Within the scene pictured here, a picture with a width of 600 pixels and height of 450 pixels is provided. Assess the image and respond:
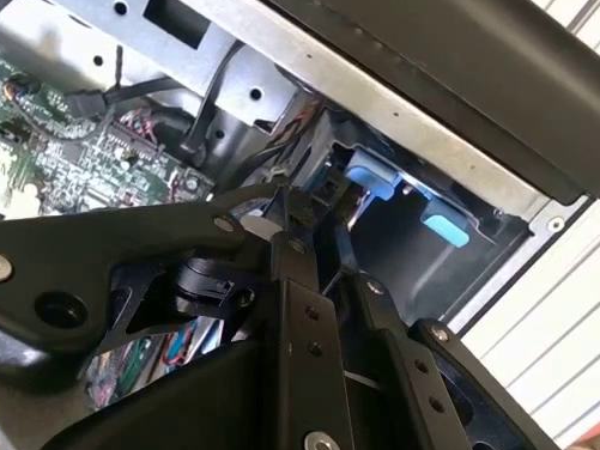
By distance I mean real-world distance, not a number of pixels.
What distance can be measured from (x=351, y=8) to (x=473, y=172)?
5.7 centimetres

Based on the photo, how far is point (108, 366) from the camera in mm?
265

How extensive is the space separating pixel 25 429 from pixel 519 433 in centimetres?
8.5

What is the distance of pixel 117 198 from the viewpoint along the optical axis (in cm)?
30.1

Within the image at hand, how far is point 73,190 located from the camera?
0.982 feet

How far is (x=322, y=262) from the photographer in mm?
137

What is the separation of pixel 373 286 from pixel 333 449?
0.06 m

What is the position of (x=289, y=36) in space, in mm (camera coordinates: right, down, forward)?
(-3, -49, 124)

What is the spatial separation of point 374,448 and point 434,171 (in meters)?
0.09

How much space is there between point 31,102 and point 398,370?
10.93 inches

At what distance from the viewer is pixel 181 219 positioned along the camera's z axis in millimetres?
102

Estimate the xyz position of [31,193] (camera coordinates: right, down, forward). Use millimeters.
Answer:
(-168, -20, 293)

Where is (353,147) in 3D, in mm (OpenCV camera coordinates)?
(17, -24, 151)

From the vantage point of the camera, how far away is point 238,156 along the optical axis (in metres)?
0.30

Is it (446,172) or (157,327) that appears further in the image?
(446,172)

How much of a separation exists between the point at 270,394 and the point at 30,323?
0.116 feet

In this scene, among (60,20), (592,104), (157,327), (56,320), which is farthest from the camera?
(60,20)

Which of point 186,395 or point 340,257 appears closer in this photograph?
point 186,395

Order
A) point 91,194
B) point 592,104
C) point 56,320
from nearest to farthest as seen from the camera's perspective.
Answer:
1. point 56,320
2. point 592,104
3. point 91,194

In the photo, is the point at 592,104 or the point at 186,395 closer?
the point at 186,395

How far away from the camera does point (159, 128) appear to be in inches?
11.04

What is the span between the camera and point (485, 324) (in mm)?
363

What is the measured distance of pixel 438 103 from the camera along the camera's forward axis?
0.13 meters
